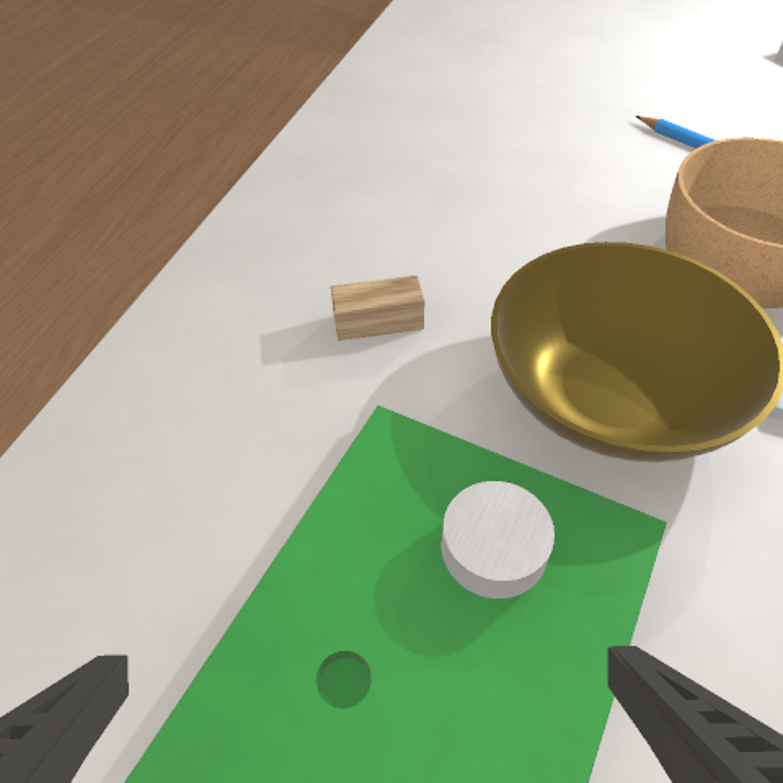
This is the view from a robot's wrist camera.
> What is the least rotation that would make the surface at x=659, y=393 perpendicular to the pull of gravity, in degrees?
0 deg.
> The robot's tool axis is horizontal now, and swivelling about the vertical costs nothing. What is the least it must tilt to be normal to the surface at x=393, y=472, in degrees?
90 deg.
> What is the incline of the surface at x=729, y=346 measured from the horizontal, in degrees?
55 deg.
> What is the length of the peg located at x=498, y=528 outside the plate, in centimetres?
1.8 cm.
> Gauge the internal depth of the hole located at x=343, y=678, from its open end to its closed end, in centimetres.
0.9 cm.
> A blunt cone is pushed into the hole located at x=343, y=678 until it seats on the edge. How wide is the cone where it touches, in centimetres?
2.2 cm.
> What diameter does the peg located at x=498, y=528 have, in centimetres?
4.6 cm.
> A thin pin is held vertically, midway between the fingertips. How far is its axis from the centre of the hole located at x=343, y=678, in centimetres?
4.7 cm.
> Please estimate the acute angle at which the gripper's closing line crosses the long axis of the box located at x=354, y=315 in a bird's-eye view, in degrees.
8 deg.
